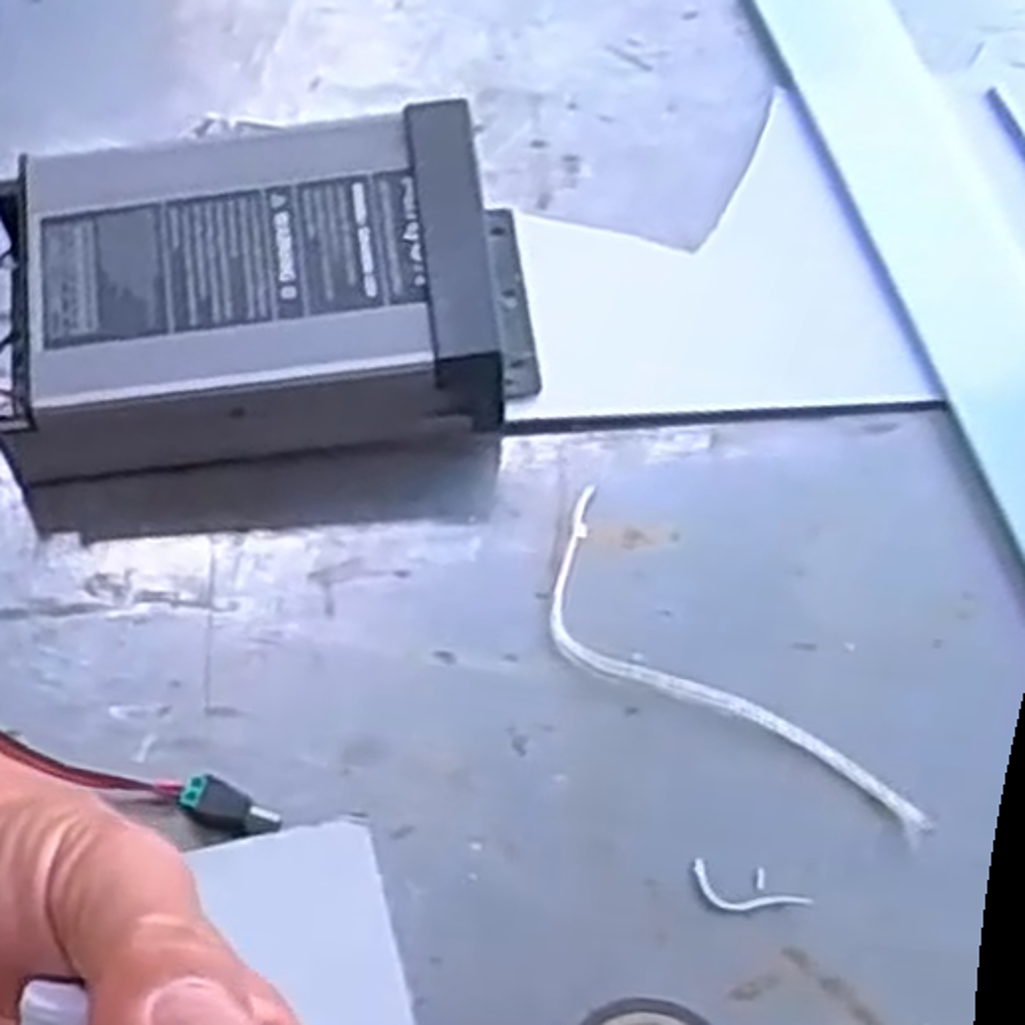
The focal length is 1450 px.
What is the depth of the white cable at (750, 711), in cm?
49.2
